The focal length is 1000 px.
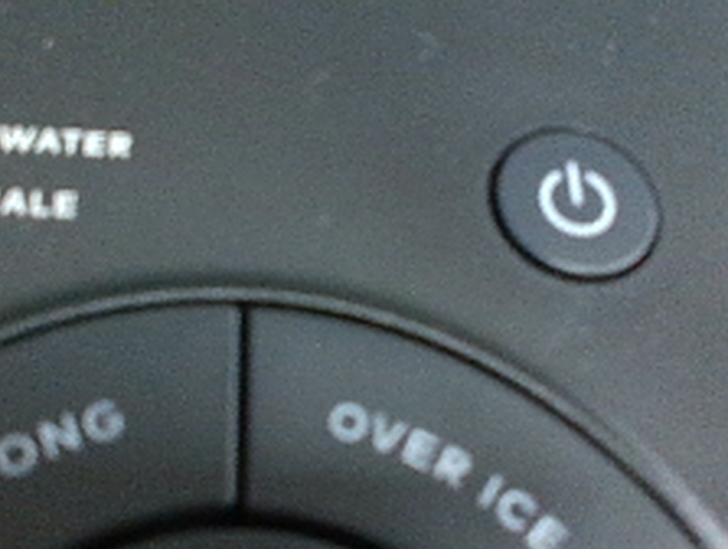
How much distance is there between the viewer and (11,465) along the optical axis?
5.6cm

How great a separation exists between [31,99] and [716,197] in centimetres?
4.9

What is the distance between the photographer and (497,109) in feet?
0.243

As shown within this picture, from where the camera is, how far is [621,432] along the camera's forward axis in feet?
0.211

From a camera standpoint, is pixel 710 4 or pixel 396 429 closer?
pixel 396 429

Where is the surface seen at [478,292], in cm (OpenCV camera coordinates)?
(0.8, 0.1, 6.7)

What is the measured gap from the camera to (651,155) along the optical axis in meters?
0.075

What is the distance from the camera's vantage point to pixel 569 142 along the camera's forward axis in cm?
7.3

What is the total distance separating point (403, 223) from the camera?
0.069 meters

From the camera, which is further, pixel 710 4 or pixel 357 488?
pixel 710 4

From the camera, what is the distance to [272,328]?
2.46 inches

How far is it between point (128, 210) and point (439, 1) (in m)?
0.030

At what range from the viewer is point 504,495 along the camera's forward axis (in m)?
0.060

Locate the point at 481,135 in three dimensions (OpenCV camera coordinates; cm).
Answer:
(0.8, -1.0, 7.3)

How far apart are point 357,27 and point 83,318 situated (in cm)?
3.0

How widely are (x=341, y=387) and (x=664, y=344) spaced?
0.89 inches

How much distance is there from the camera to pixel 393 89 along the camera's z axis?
2.88 inches

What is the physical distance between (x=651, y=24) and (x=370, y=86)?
24 mm

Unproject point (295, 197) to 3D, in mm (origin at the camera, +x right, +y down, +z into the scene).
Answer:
(-5, -5, 68)

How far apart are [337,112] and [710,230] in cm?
2.8
